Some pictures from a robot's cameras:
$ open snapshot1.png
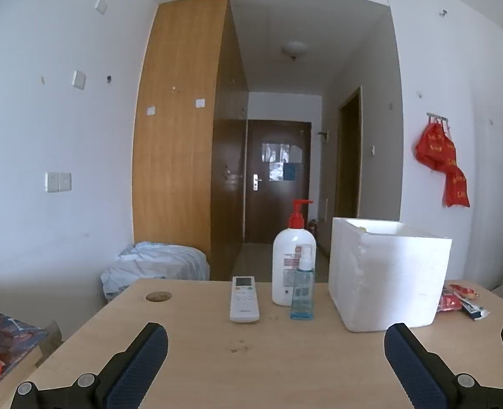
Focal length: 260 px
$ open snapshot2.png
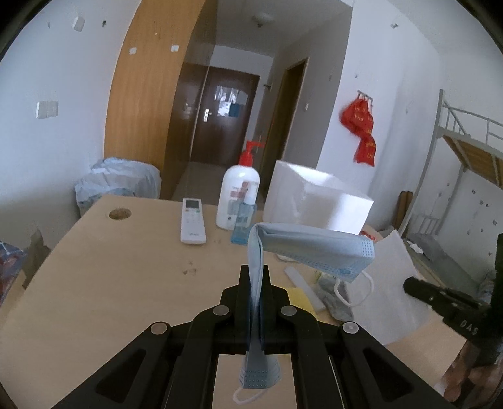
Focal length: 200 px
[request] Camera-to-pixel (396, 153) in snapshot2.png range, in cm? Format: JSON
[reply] {"value_cm": 175.3}
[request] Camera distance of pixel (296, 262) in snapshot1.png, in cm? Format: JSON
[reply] {"value_cm": 44.5}
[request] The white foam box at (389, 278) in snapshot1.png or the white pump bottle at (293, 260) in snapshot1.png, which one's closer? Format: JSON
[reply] {"value": "white foam box"}
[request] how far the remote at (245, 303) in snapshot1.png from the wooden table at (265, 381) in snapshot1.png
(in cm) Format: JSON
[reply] {"value_cm": 18.5}
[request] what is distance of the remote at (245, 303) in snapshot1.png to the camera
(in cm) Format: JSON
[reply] {"value_cm": 43.1}
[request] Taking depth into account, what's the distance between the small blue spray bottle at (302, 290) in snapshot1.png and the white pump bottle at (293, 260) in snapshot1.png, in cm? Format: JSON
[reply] {"value_cm": 5.9}
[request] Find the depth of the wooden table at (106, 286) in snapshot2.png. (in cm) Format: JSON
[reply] {"value_cm": 22.0}
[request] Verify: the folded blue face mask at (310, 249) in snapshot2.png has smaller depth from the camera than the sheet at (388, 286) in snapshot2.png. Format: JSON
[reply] {"value": true}
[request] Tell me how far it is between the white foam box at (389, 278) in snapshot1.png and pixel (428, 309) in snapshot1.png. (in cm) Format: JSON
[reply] {"value_cm": 11.1}
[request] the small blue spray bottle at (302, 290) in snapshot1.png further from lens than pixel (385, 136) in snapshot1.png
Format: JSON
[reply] {"value": false}
